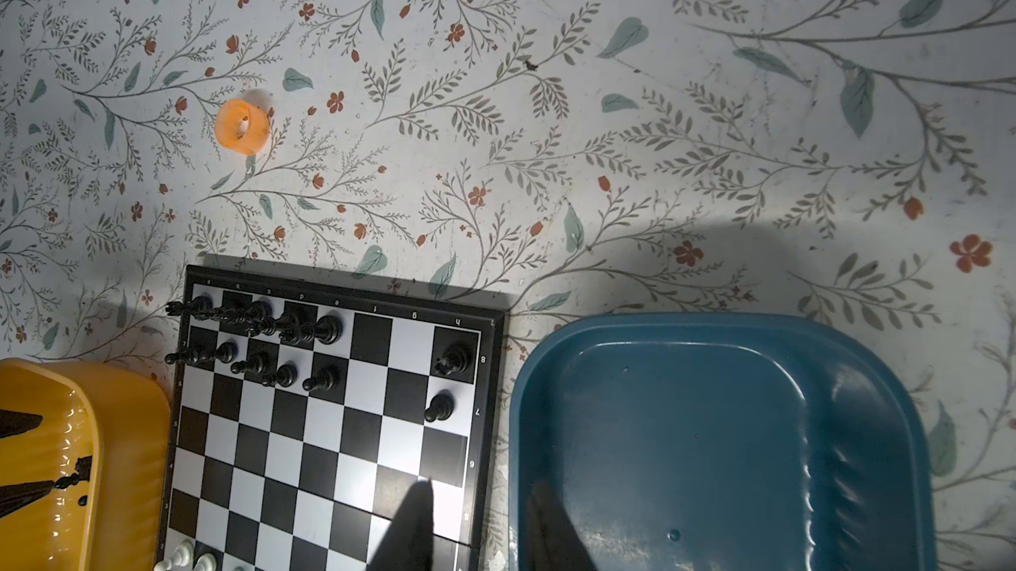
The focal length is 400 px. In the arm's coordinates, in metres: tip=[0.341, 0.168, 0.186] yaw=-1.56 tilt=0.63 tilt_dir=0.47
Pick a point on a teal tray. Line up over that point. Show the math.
Teal tray: at (706, 454)
Where the gripper would land: (561, 384)
Error right in the picture ≈ 0.081 m
Error up in the picture ≈ -0.034 m
Picture right, in the arm's axes = (cos(yaw), sin(yaw)) = (cos(-1.56), sin(-1.56)) = (0.011, -1.000)
Picture up, in the arm's axes = (-sin(yaw), cos(yaw)) = (1.000, 0.011)
Move = error right × picture right + error up × picture up = 0.081 × (0.011, -1.000) + (-0.034) × (1.000, 0.011) = (-0.033, -0.081) m
Target = tip + move = (0.341, 0.168) + (-0.033, -0.081) = (0.308, 0.087) m
Length of the move = √((-0.033)² + (-0.081)²) = 0.087 m
Lined up to begin with (within 0.02 m)? 0.087 ≥ 0.02, so no
